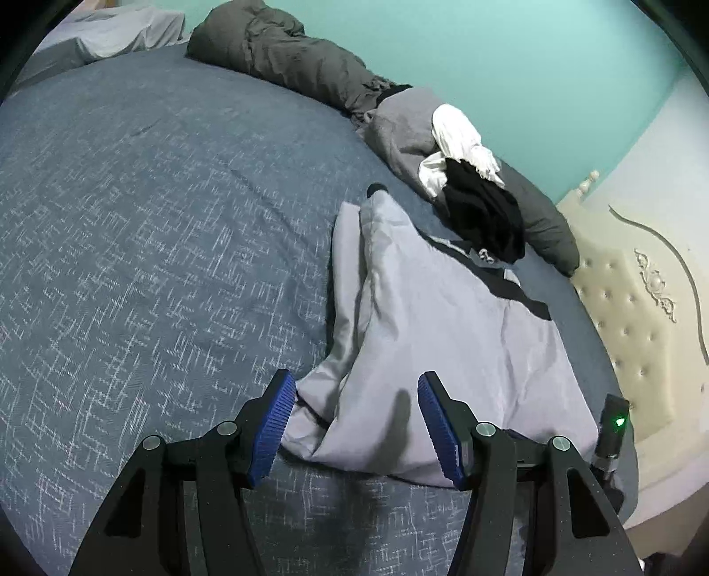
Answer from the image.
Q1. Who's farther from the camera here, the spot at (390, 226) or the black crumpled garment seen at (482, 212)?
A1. black crumpled garment seen at (482, 212)

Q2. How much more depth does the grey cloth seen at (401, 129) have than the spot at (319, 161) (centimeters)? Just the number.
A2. 13.9

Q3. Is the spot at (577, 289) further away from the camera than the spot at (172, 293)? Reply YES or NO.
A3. YES

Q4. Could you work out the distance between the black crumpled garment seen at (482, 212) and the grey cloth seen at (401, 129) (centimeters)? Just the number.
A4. 25.7

